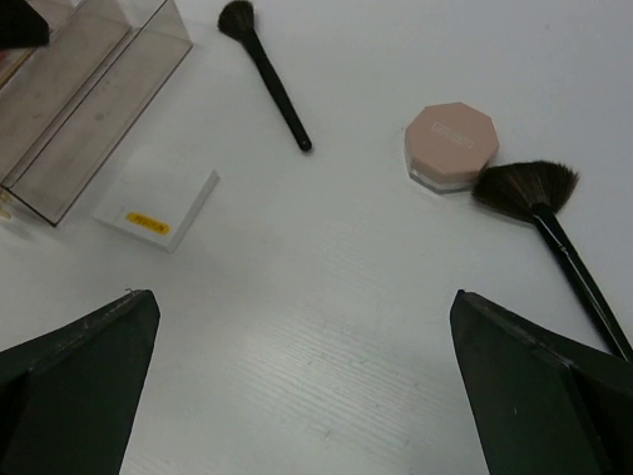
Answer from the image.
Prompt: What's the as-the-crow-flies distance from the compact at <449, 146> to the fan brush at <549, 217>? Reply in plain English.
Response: Roughly 3.3 in in a straight line.

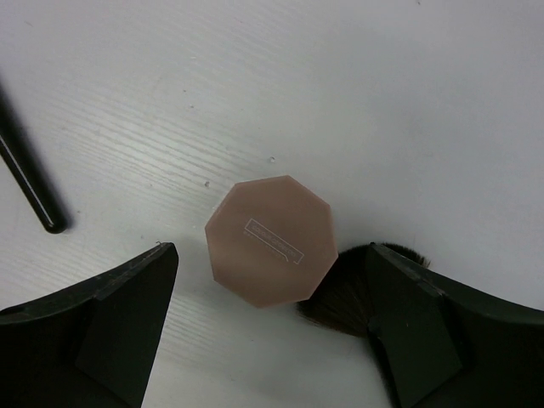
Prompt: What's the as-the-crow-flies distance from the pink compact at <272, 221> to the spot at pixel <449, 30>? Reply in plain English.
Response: Roughly 6.3 in in a straight line.

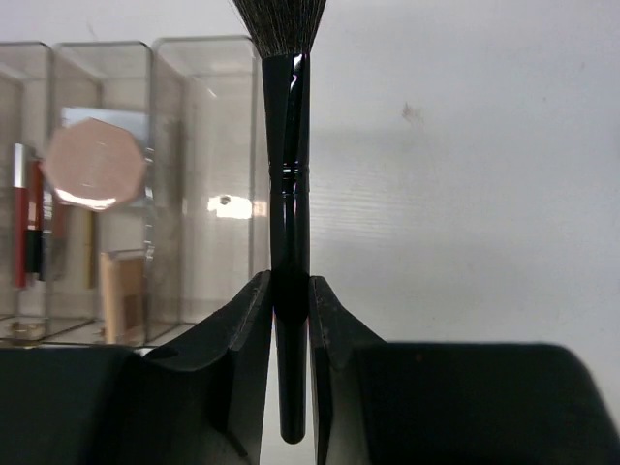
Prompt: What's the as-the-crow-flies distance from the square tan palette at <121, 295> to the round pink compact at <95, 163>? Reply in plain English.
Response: Roughly 3.8 in in a straight line.

